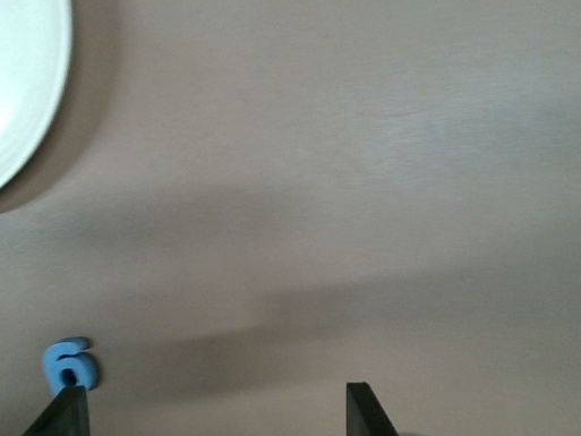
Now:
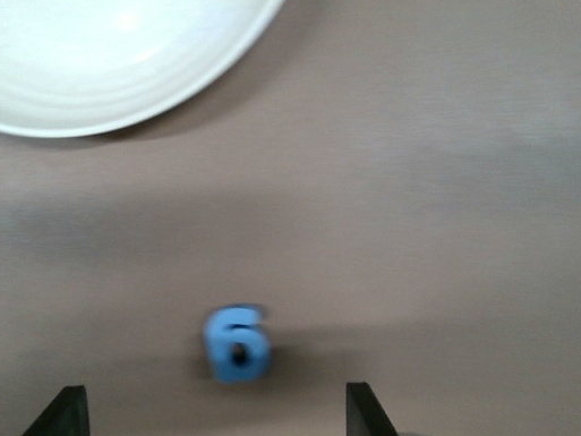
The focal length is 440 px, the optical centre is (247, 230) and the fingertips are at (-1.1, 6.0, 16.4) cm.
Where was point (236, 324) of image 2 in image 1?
[64, 355]
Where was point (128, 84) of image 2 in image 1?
out of view
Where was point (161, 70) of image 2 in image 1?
out of view
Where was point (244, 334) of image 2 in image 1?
[70, 361]
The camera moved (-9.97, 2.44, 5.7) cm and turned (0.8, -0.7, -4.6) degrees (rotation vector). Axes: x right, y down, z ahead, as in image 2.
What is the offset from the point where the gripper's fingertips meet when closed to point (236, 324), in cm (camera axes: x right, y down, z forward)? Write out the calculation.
Same point in image 1: (64, 355)
Lens distortion: small
Corrected for the turn = (64, 355) rotated by (-0.8, 0.7, 4.6) degrees = (60, 346)
Disparity in x = 60 - 236 = -176 px
Pixels from centre = 60 - 247 = -187 px
Depth = (focal length × move right - pixels from centre × move ahead) / disparity = (440 × (-9.97) - (-187) × 5.7) / (-176) = (-4386.8 - (-1065.9)) / (-176) = -3320.9 / (-176) = 18.9 cm
Right of the camera = (x - centre x) × depth / focal length = (236 - 247) × 18.9 / 440 = -0.5 cm
Down from the camera = (y - centre y) × depth / focal length = (324 - 230) × 18.9 / 440 = 4.0 cm
From the fingertips = (right, down, depth) - fingertips = (-0.5, 4.0, 18.9) - (-1.1, 6.0, 16.4) = (0.6, -2.0, 2.5) cm
Between the fingers? no
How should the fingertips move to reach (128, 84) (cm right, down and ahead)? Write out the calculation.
Same point in image 1: out of view, so can't triangulate
Depth ≈ 18.1 cm
Right of the camera = (x - centre x) × depth / focal length = (128 - 247) × 18.1 / 440 = -4.9 cm
Down from the camera = (y - centre y) × depth / focal length = (84 - 230) × 18.1 / 440 = -6.0 cm
From the fingertips = (right, down, depth) - fingertips = (-4.9, -6.0, 18.1) - (-1.1, 6.0, 16.4) = (-3.8, -12.0, 1.7) cm
Between the fingers? no
